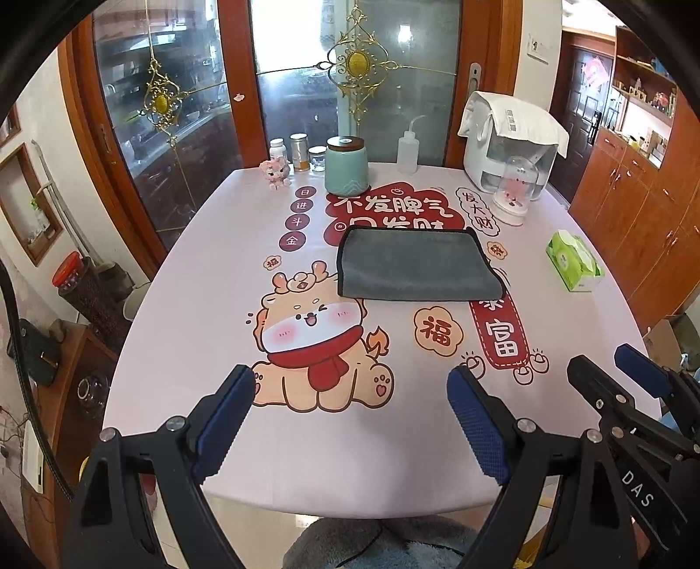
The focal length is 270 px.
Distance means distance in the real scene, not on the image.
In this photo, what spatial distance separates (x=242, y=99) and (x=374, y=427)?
901mm

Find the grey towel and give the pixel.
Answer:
[418, 267]

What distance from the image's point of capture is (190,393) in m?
0.338

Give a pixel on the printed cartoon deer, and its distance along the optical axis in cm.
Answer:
[319,342], 39.6 cm

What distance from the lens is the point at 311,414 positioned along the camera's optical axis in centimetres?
32.8

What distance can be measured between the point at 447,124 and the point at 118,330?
180.3 centimetres

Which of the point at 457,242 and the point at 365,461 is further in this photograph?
the point at 457,242

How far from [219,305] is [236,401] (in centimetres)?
39.5

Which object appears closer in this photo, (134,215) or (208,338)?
(208,338)

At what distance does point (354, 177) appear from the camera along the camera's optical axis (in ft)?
1.965

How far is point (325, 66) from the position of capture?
1.848ft

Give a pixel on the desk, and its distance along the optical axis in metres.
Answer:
[183,333], 0.404 metres

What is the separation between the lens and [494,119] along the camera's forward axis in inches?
18.96

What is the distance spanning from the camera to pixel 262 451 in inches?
11.56

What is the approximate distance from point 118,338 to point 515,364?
5.466ft

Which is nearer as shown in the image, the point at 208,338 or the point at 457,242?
the point at 208,338

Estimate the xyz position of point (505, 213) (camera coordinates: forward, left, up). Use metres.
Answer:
(0.571, -0.396, 0.209)

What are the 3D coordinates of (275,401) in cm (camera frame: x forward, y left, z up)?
(33.8, 9.9, -14.2)

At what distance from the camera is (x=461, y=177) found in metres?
0.737

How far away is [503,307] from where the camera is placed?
42.6cm
